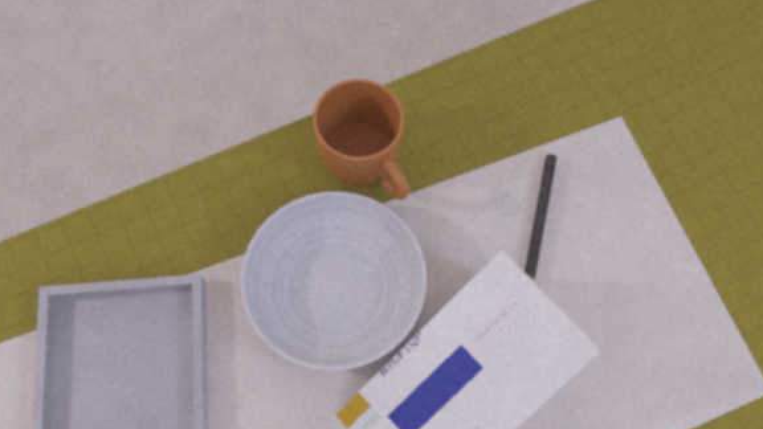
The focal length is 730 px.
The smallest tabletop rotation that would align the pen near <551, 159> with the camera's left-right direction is 76 degrees.
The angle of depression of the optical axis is 70 degrees.
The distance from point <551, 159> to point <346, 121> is 18.9cm.
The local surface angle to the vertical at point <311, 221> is 46 degrees.
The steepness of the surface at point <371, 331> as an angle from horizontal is 31 degrees.
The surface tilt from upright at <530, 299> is 65 degrees.
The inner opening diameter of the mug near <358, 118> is 6.9cm.
